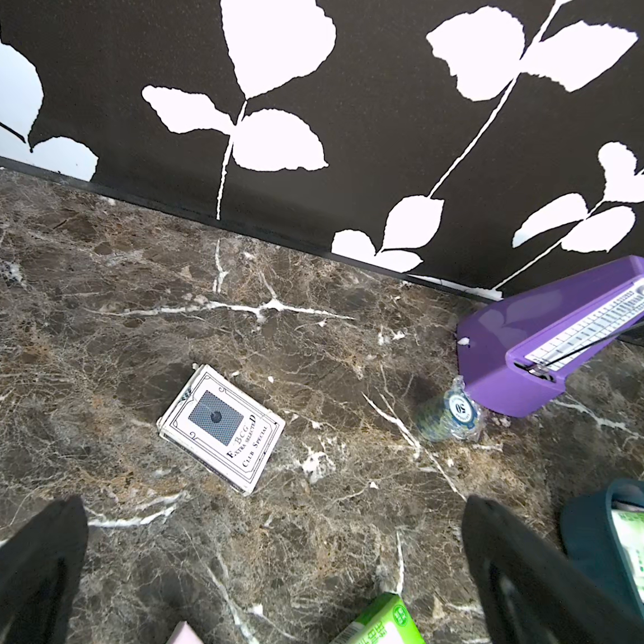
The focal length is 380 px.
Input: How much left-right adjustment before the fingers are lined up with the white card box at (214, 419)?
Output: From here, 5.7 cm left.
